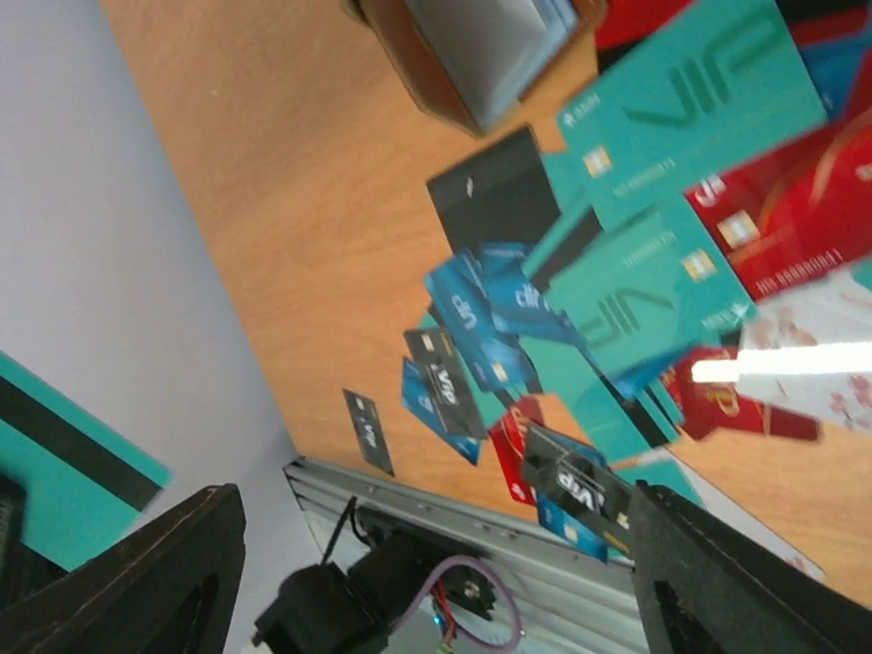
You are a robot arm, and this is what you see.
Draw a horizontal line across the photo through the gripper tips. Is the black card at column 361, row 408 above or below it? above
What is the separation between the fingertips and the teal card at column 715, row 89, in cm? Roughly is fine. approx. 17 cm
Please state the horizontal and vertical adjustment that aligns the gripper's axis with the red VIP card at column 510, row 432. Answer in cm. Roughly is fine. 5 cm to the right, 14 cm down
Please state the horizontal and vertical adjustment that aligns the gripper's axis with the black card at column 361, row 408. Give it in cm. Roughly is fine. 7 cm to the left, 22 cm down
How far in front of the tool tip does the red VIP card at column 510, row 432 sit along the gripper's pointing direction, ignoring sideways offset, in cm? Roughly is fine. approx. 21 cm
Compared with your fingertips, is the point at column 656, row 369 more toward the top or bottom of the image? top
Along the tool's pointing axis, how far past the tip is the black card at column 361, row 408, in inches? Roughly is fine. approx. 14 in
